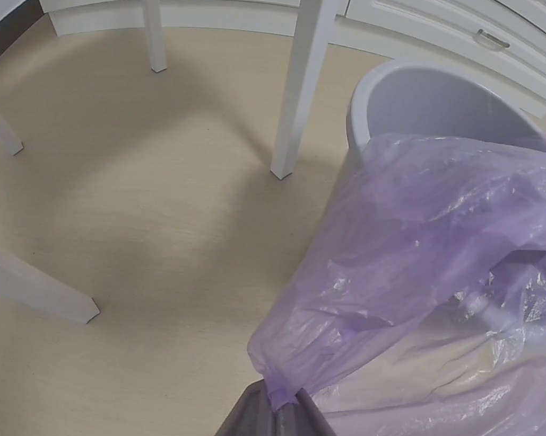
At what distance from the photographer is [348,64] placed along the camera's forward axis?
0.616 metres

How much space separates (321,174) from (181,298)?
0.277m

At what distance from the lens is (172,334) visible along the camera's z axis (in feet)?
0.963

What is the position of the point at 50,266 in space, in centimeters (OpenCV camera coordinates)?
(-30.7, 6.0, 31.0)

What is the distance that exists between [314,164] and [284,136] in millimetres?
110

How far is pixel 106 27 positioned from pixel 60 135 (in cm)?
42.3

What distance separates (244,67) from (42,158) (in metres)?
0.435

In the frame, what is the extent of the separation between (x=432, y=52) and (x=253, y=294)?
0.775 meters

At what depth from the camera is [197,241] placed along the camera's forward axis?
1.160 ft

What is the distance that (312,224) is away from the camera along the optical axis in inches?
15.26

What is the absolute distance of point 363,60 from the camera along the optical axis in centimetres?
63.9

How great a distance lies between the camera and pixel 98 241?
1.104ft

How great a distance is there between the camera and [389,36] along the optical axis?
2.018 ft

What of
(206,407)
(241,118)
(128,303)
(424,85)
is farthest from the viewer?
(241,118)

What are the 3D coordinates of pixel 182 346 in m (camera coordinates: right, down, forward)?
(-0.106, 0.147, 0.288)

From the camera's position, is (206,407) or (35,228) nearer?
(206,407)

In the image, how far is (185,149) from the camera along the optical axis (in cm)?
42.7

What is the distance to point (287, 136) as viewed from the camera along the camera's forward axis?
34.2 centimetres

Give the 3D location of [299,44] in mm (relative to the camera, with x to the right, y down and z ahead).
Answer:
(25, -167, 242)

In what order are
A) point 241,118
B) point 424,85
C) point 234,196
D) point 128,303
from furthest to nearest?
point 241,118 → point 234,196 → point 128,303 → point 424,85

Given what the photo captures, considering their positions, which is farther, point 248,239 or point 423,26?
point 423,26

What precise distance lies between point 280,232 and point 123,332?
0.240 m

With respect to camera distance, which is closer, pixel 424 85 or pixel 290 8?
pixel 424 85
